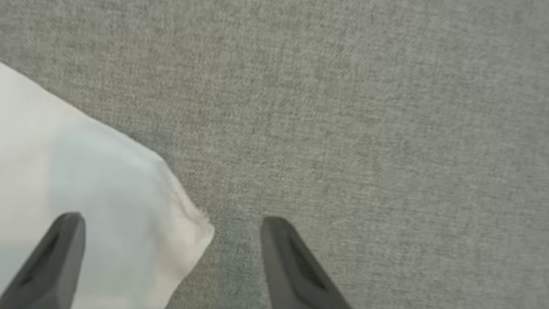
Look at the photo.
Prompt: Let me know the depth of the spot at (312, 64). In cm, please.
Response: 14.7 cm, roughly.

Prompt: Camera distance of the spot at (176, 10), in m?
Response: Maybe 0.132 m.

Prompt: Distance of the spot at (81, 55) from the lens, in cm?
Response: Around 12.2 cm.

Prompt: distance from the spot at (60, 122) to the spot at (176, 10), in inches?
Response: Just about 1.9 in.

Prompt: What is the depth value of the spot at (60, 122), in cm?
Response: Close to 11.8 cm.

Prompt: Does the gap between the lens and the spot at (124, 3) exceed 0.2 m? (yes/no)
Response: No

